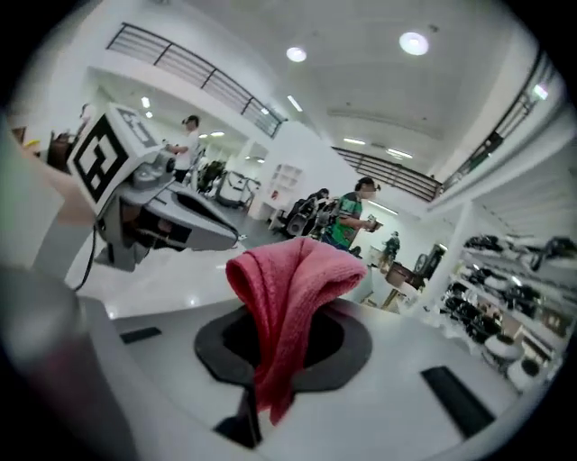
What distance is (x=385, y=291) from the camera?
1422mm

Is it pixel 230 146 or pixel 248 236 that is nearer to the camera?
pixel 248 236

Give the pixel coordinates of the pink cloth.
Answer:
[293, 297]

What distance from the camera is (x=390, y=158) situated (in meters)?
4.050

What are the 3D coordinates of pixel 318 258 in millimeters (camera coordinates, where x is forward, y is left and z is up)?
(98, -23, -26)

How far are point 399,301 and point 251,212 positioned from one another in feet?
15.088

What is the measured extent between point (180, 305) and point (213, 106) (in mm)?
4462

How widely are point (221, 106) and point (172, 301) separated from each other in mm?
4539

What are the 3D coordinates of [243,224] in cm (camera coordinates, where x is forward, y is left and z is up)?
(318.4, 104.9, -1.8)

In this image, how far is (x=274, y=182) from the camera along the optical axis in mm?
4138

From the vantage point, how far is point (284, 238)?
352.1 cm

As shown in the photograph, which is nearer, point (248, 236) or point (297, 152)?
point (248, 236)

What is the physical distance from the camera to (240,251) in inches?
25.25

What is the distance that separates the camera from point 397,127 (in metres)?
3.494

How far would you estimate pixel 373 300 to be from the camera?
1.589m

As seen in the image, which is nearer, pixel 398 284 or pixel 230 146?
pixel 398 284

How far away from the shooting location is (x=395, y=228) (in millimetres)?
3903

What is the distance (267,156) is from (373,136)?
4429mm
